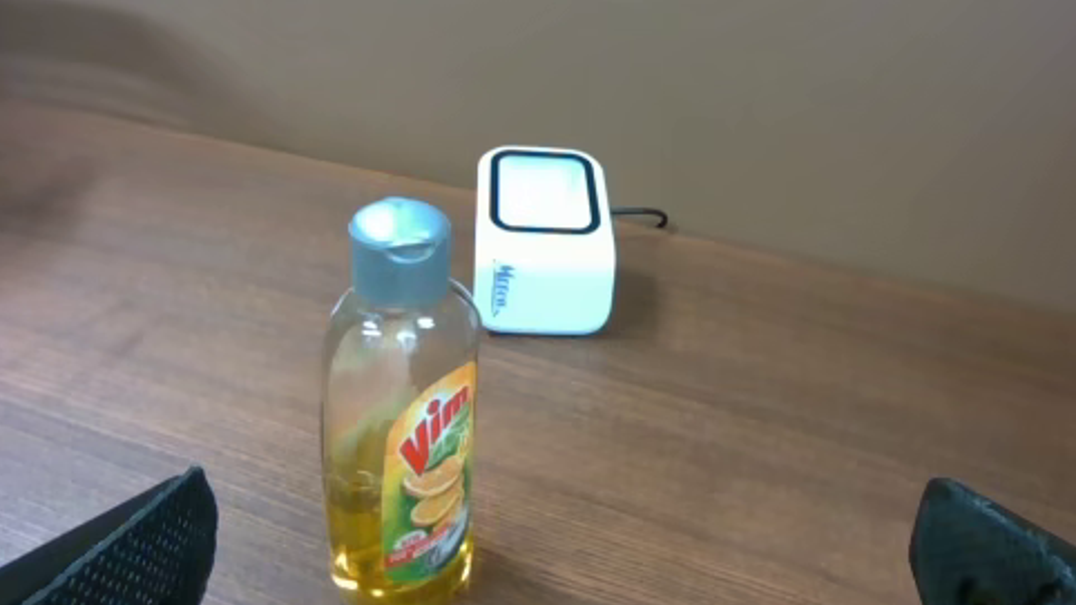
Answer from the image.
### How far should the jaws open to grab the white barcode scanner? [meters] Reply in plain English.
The white barcode scanner is roughly 0.087 m across.

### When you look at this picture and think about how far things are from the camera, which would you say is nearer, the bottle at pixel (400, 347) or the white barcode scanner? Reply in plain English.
Weighing the bottle at pixel (400, 347) against the white barcode scanner for camera distance, the nearer is the bottle.

